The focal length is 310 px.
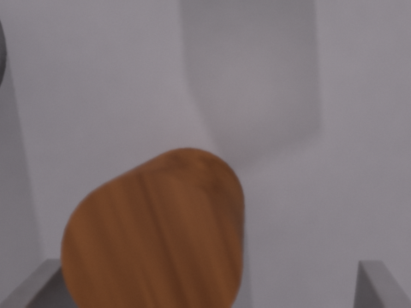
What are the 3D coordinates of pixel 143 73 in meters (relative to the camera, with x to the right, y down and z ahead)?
(-0.020, -0.027, 0.103)

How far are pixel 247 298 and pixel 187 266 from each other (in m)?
0.057

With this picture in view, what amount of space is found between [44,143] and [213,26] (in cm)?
7.0

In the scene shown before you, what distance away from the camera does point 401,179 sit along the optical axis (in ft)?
0.316

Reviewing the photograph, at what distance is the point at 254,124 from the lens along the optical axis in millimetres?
100

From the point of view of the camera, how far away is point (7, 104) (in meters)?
0.111

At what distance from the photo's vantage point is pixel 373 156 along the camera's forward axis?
97 mm

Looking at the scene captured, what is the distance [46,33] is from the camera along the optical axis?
106 mm

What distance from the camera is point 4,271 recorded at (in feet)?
0.397

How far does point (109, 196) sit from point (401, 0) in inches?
3.93

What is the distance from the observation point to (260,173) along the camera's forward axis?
0.103m

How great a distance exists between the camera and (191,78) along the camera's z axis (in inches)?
3.98

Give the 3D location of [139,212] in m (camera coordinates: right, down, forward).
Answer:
(-0.013, 0.012, 0.065)
